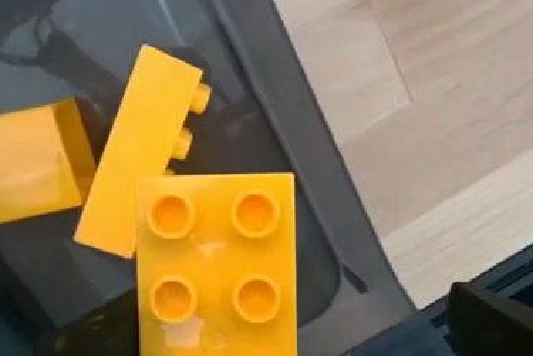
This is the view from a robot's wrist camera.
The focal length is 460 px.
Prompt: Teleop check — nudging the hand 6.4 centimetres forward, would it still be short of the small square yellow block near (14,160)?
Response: No.

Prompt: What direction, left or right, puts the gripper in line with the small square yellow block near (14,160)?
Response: Left.

